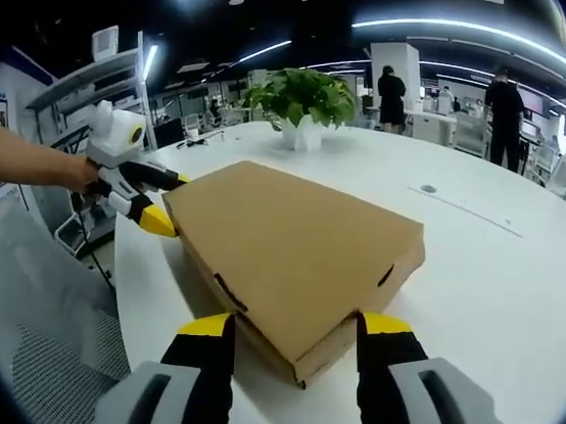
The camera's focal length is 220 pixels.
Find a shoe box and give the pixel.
(291, 250)
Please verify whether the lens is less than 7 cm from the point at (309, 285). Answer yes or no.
no
